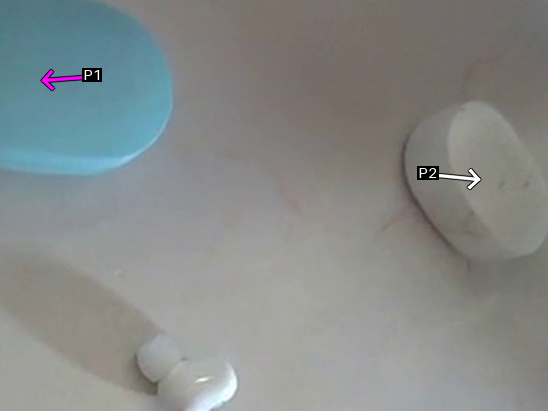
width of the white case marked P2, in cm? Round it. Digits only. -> 4
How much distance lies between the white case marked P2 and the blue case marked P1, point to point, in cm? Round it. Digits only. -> 15
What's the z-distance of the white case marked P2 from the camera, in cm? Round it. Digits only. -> 26
